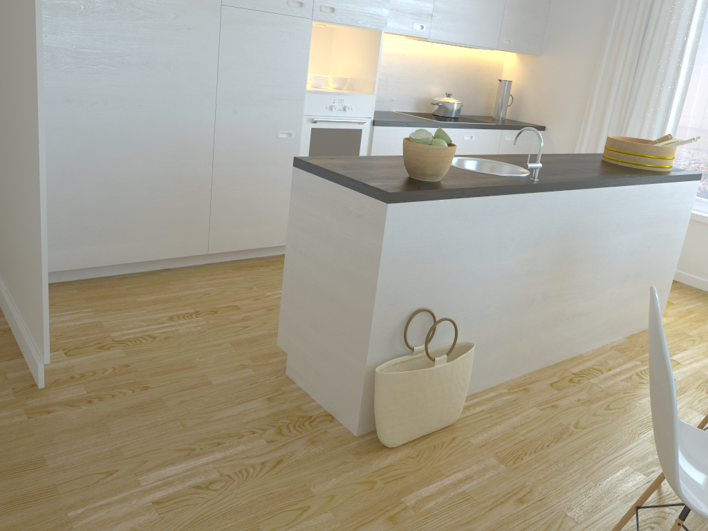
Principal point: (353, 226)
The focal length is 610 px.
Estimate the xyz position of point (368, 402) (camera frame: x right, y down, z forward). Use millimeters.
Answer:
(53, 656, 2292)

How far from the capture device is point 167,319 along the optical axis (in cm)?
307

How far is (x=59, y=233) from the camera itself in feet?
10.4

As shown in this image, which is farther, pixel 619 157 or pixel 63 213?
pixel 619 157

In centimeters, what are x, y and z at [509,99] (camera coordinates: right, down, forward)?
(146, -120, 577)

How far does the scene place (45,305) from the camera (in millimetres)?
2295

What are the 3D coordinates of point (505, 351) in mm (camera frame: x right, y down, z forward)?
(685, 566, 2775)

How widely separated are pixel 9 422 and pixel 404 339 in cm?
144

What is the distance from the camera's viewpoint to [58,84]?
9.78 feet

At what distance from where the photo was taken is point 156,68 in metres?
3.24

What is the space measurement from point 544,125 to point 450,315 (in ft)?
11.7

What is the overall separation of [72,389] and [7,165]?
1.02 metres

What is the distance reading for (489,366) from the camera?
2730mm

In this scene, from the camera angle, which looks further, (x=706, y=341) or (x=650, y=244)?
(x=706, y=341)

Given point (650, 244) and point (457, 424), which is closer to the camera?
point (457, 424)

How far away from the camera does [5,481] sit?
1882mm

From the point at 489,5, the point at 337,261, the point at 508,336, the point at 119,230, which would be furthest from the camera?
the point at 489,5

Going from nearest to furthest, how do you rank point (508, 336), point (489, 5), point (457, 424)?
point (457, 424), point (508, 336), point (489, 5)

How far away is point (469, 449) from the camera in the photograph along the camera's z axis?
7.60 ft

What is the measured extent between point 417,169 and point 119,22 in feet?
5.93

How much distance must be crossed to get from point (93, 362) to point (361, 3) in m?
2.67

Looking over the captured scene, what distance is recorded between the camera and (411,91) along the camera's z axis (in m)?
5.18

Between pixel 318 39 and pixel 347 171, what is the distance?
2.46m
